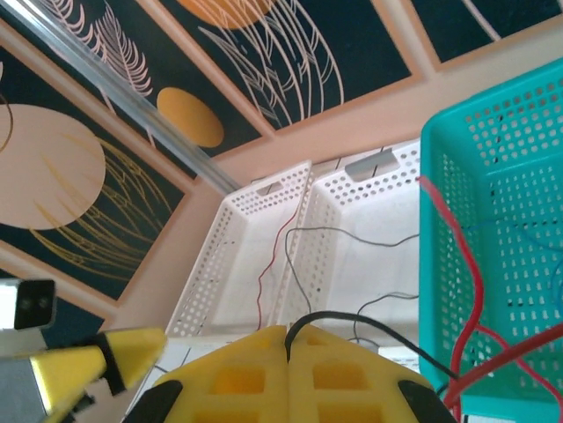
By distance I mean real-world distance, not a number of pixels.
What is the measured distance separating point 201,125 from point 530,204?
26.45 inches

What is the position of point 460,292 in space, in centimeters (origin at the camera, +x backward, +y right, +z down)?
(-33.8, 17.5, 7.5)

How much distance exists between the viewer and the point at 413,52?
0.495 meters

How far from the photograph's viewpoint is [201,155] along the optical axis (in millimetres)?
917

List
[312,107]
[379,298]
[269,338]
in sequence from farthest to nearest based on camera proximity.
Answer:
[312,107] > [379,298] > [269,338]

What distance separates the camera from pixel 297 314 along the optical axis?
46.9 centimetres

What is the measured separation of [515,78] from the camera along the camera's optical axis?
1.282 feet

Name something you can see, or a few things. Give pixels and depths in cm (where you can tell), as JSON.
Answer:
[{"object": "black cable", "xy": [369, 321]}, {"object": "teal basket", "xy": [493, 159], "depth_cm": 44.7}]

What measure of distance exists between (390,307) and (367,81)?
35.7 cm

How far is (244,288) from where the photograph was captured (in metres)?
0.668

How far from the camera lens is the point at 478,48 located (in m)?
0.458

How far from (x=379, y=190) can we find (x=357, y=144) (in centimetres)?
16.6

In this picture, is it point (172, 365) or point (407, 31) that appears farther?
point (172, 365)

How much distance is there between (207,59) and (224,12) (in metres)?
0.112

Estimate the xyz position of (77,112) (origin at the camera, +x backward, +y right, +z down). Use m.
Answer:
(-0.748, -0.442, -0.223)

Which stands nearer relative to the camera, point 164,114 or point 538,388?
point 538,388

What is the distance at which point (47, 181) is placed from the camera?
2.287 feet

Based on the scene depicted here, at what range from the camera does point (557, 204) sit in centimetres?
38.1
